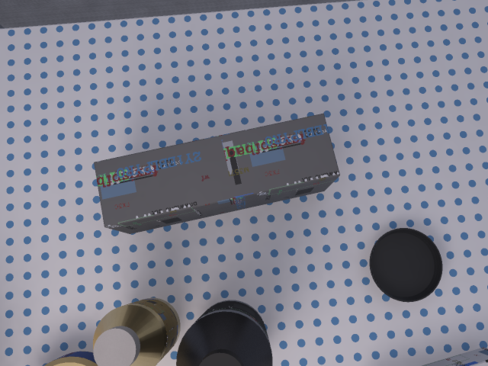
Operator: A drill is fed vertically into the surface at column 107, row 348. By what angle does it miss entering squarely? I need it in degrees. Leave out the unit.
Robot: 0
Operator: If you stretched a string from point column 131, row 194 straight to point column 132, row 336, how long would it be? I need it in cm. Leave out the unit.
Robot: 11.7
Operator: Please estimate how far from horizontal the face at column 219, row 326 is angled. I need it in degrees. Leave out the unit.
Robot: 57
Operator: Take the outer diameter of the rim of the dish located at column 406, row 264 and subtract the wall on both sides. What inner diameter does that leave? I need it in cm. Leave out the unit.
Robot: 6.8
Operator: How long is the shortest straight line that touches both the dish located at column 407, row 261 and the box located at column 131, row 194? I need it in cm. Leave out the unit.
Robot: 7.0
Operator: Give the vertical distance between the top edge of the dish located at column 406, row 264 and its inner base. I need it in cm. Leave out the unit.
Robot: 1.0
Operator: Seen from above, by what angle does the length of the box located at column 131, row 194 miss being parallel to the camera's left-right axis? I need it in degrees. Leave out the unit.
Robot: 12
